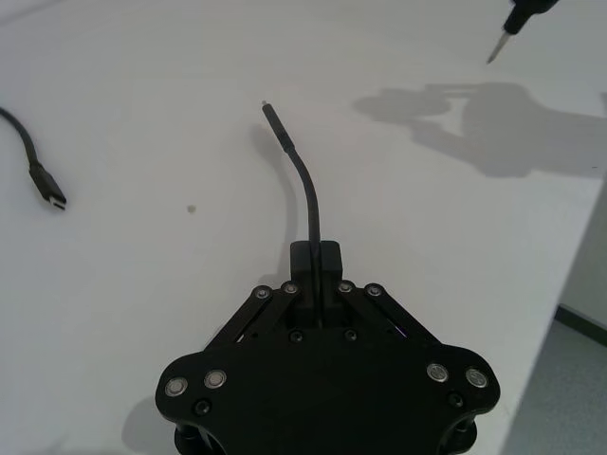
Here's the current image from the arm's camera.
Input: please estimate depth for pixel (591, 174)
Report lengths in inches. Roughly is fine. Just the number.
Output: 9
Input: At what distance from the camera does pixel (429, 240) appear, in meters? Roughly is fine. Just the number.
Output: 0.19
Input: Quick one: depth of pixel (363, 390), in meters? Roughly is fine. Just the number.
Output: 0.09
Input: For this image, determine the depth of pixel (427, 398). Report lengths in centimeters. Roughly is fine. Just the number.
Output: 9
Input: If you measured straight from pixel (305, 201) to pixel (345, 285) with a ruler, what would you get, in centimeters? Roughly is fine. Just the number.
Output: 8
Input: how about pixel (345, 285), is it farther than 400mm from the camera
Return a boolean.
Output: false
